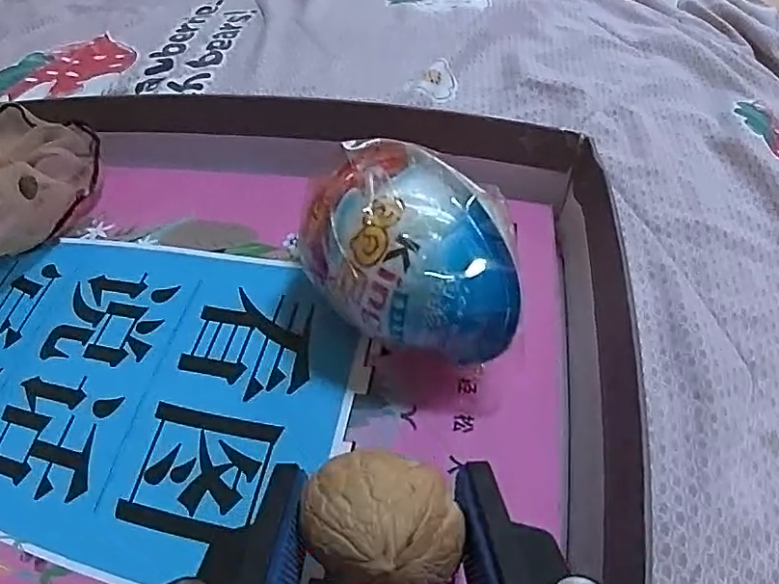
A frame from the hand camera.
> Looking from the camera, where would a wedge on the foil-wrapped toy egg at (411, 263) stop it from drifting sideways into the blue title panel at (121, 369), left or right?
left
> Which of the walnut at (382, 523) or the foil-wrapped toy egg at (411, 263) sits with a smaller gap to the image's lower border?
the walnut
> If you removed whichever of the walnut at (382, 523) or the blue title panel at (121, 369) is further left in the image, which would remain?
the walnut
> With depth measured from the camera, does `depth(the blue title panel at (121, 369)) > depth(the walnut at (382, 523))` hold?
yes
